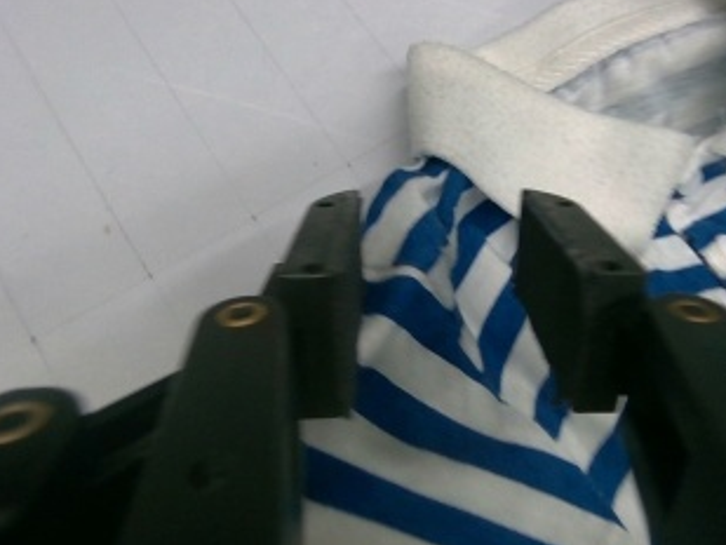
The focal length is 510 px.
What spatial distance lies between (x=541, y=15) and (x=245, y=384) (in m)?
0.147

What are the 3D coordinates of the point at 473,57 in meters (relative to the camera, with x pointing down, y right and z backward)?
(-0.059, 0.030, -0.137)

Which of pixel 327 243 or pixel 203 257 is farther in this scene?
pixel 203 257

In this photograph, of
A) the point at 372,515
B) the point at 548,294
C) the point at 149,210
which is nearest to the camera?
the point at 548,294

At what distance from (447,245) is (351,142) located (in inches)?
1.69

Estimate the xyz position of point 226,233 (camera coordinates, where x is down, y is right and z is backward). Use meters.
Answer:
(-0.010, -0.036, -0.140)

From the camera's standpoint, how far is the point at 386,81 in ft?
0.503

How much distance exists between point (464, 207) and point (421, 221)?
0.042ft

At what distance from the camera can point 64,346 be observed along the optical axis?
0.133 m

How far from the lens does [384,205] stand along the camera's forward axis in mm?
134

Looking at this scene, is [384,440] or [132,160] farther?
[132,160]

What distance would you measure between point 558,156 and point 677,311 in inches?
3.01

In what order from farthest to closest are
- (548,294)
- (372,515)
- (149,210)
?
(149,210)
(372,515)
(548,294)

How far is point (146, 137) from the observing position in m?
0.148

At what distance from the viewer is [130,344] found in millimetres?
132

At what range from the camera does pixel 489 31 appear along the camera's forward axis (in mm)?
158

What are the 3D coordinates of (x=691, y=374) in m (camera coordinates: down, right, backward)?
(0.012, 0.040, -0.058)

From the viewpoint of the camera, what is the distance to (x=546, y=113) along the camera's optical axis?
0.137 meters

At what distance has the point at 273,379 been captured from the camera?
0.207 ft

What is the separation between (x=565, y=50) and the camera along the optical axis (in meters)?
0.146

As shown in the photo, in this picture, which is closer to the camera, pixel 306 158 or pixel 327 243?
pixel 327 243

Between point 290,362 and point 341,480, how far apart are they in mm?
65
